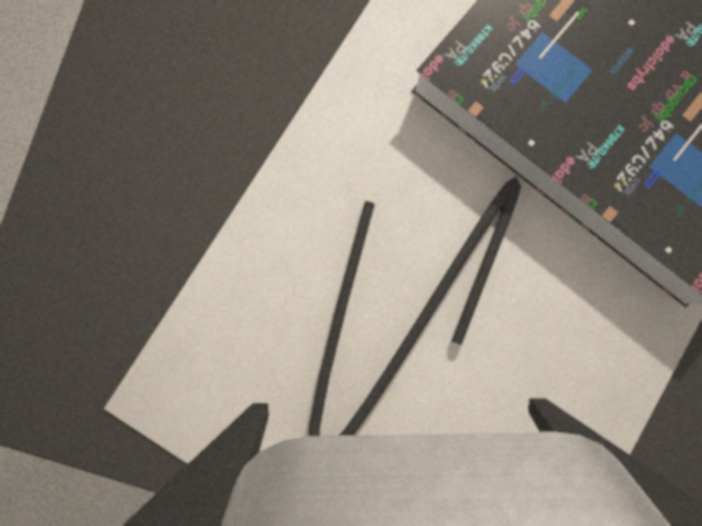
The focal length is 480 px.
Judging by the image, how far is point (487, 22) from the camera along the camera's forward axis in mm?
258

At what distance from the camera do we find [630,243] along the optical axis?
0.824 ft

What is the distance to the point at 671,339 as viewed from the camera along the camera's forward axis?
0.262m

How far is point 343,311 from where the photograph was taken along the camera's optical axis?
259 millimetres

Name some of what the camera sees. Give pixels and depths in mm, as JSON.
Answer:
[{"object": "book", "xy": [590, 117], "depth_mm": 251}]

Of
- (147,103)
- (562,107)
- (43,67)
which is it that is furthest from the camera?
(43,67)

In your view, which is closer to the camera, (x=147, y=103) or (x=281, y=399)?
(x=281, y=399)

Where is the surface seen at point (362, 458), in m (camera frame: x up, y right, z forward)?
(-0.026, 0.002, 0.062)

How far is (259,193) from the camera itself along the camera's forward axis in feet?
0.896

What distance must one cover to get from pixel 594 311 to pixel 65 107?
32.6 cm

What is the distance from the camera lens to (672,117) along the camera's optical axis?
251 mm

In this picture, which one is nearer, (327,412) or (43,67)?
(327,412)

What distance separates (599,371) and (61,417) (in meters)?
0.295

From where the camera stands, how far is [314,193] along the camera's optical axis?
0.895ft

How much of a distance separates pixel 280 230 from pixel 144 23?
15.2cm

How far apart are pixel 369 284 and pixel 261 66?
14.4 centimetres

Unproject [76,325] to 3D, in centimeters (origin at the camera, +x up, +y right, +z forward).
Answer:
(-3.5, -15.3, 26.7)

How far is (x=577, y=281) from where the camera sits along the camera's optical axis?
26.6 centimetres
